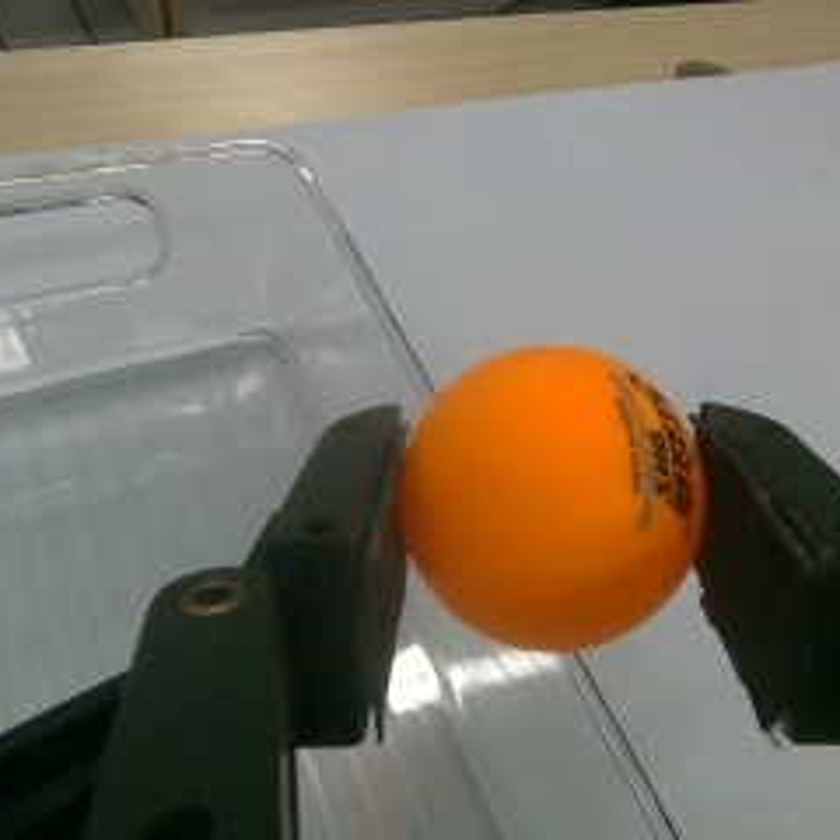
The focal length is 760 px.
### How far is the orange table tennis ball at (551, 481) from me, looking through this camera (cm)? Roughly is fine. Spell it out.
Seven centimetres

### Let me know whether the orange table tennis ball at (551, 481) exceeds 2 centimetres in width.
Yes

